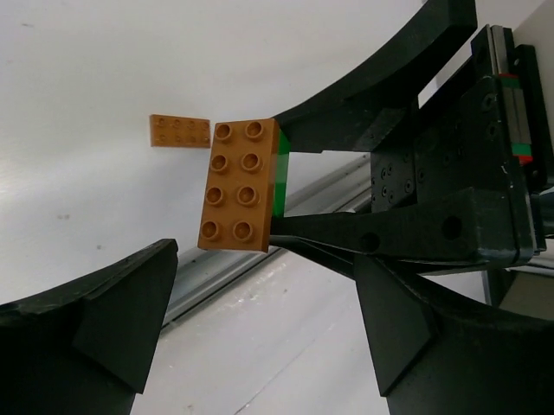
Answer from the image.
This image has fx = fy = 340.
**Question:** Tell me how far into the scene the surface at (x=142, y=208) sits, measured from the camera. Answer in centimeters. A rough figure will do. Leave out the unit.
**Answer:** 34

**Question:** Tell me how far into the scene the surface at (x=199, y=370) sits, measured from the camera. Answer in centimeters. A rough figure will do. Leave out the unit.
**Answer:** 38

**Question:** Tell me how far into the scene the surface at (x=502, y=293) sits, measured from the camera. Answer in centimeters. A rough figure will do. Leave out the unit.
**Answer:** 379

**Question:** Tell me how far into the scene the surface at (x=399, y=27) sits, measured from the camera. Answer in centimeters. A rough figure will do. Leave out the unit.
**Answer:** 61

